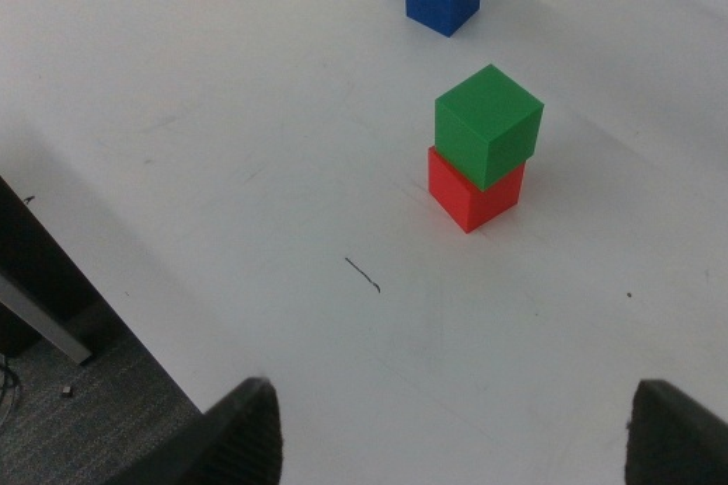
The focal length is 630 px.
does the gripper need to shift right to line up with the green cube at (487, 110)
Yes.

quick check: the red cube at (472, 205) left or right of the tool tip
Right.

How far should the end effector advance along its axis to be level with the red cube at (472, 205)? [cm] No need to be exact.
33 cm.

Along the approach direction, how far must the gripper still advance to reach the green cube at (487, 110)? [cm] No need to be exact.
31 cm.

